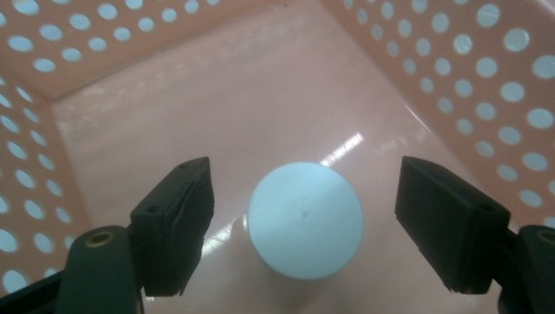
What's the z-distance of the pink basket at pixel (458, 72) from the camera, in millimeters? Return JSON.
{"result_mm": 139}
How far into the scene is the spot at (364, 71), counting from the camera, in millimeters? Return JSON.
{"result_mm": 187}
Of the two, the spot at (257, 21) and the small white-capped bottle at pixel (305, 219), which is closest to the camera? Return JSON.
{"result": "small white-capped bottle at pixel (305, 219)"}
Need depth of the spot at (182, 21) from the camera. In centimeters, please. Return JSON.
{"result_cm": 18.2}
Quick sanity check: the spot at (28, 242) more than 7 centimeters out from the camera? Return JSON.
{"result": true}
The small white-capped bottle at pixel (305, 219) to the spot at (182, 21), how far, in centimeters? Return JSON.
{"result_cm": 15.5}
